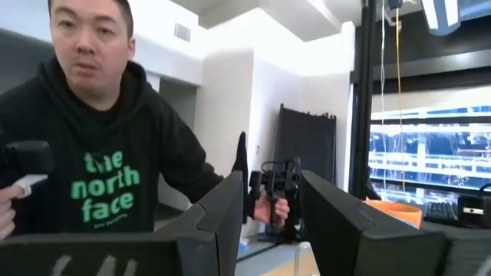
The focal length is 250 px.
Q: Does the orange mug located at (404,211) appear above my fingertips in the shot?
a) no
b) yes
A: a
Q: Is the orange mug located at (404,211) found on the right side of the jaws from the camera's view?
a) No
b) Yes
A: b
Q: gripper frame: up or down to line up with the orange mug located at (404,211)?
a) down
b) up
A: a
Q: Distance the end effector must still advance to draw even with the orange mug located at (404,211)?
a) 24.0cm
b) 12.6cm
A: a
